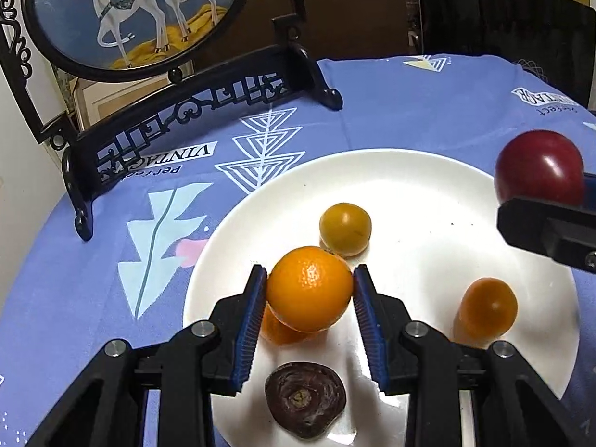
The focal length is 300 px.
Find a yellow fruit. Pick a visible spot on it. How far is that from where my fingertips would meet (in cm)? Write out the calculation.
Where the fingertips would meet: pixel (307, 277), depth ~ 13.1 cm
Yellow fruit: pixel (344, 228), depth ~ 19.3 cm
Ahead = object depth - fingertip depth = 19.3 - 13.1 = 6.2 cm
Right of the fingertips ~ 2.4 cm
Down from the fingertips ~ -1.7 cm
Straight-line distance = sqrt(ahead**2 + right**2 + down**2) = sqrt(6.2**2 + 2.4**2 + (-1.7)**2) = 6.9 cm
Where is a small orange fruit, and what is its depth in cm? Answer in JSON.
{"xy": [487, 309], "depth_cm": 13.3}
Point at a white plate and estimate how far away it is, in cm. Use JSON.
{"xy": [409, 182], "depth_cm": 24.3}
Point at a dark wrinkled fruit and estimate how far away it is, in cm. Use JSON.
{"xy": [306, 398], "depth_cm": 12.4}
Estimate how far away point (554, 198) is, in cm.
7.3
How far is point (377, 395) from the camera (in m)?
0.138
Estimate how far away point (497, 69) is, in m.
0.447
